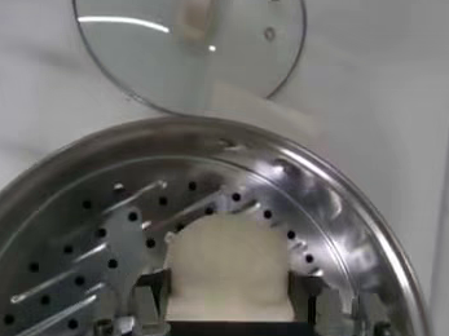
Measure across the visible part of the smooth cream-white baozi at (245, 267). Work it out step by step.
Real size ≈ 6.4 cm
Endpoints: (170, 267), (289, 267)
Size in the image = 289 - 170 = 119 px
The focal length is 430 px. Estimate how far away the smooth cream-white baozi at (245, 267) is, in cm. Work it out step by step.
Depth = focal length × real size / size in the image = 430 × 6.4 / 119 = 23.1 cm
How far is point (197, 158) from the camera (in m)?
0.31
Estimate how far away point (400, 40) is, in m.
0.59
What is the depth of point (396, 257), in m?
0.27
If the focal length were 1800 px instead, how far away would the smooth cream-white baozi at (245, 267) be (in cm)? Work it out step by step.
Depth = focal length × real size / size in the image = 1800 × 6.4 / 119 = 96.8 cm
